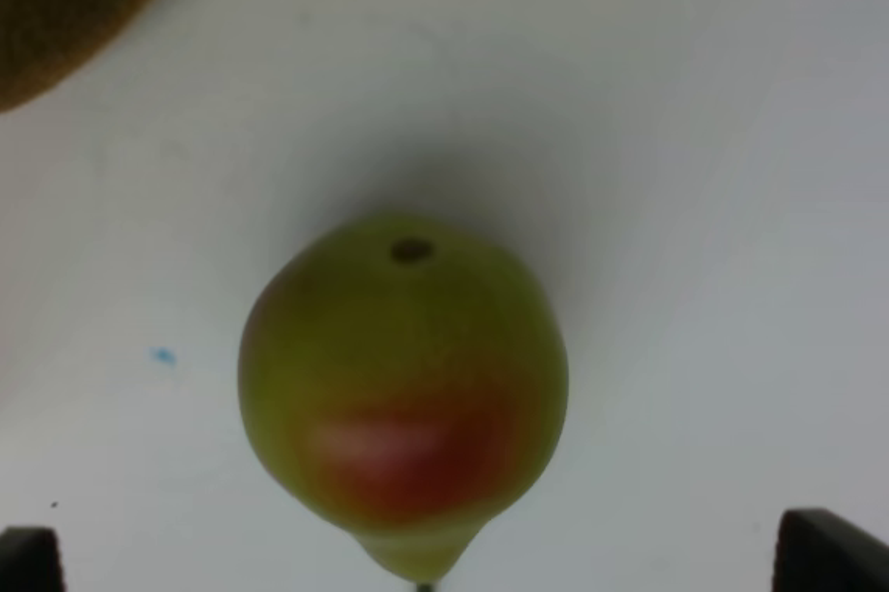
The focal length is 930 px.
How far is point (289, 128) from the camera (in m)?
0.23
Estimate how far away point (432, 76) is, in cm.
22.0
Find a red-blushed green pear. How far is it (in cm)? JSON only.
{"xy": [403, 392], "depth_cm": 16.8}
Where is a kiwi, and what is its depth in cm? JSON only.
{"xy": [3, 19], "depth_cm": 17.4}
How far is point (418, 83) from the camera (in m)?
0.22
